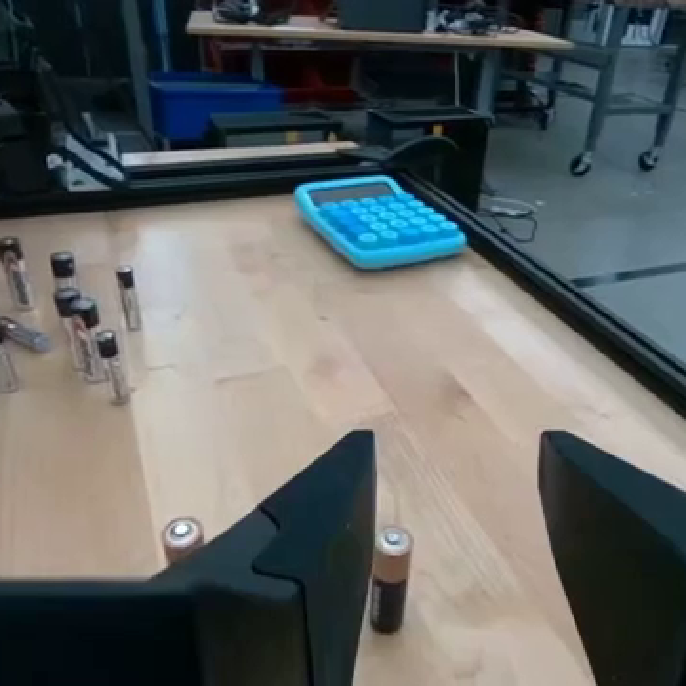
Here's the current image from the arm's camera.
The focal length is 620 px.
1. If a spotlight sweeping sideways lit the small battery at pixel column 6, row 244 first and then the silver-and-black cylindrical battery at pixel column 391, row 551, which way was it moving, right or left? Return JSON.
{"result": "right"}
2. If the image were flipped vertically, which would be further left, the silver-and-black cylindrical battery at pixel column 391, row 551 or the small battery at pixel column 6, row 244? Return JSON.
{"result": "the small battery"}
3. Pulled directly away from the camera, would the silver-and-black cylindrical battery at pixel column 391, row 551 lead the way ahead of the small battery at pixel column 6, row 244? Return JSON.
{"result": "no"}
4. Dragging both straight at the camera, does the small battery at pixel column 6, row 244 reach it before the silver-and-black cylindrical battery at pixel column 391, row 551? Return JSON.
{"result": "no"}
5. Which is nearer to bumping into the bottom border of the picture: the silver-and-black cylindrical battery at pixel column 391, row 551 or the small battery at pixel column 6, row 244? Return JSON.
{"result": "the silver-and-black cylindrical battery"}
